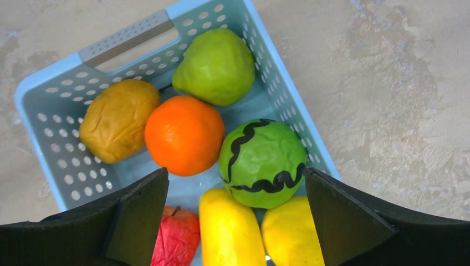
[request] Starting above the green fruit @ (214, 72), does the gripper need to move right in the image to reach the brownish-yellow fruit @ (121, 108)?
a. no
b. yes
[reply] a
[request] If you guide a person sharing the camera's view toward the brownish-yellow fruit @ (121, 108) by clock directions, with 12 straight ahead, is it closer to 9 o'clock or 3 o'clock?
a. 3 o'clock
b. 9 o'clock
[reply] b
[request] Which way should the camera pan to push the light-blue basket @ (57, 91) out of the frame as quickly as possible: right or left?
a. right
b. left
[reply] a
